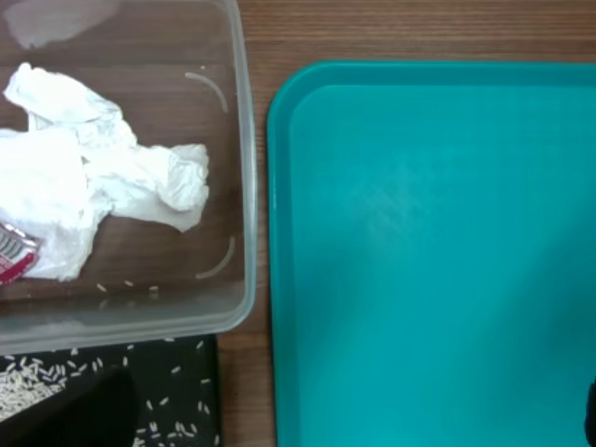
Query: Kindly provide the distance between point 533,300 and point 313,371. Report lengths in metres. Use a full sentence.
Result: The distance from point 533,300 to point 313,371 is 0.177 m.
Query: Is distance camera to point 15,171 smaller than 0.7 m?
Result: yes
Query: Based on this photo, what's the distance between point 145,213 and point 505,346? Report lengths in metres. Use a full sentence.
Result: A straight line from point 145,213 to point 505,346 would be 0.281 m long.
Query: distance from camera to point 313,371? Report lengths in metres. Use a full sentence.
Result: The camera is separated from point 313,371 by 0.344 m.
Query: Let me know the depth of point 378,373. Report lengths in metres. Use a full sentence.
Result: Measured from the camera, point 378,373 is 0.344 m away.
Query: Please tell me the depth of point 145,213 as seen from the camera. Report lengths in metres. Use a full sentence.
Result: The distance from the camera to point 145,213 is 0.335 m.
